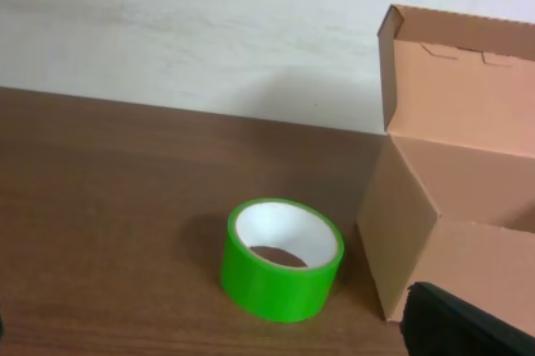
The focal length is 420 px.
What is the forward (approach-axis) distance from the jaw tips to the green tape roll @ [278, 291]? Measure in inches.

6.0 in.

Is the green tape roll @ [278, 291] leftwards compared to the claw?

no

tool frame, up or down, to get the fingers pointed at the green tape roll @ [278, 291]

Down.

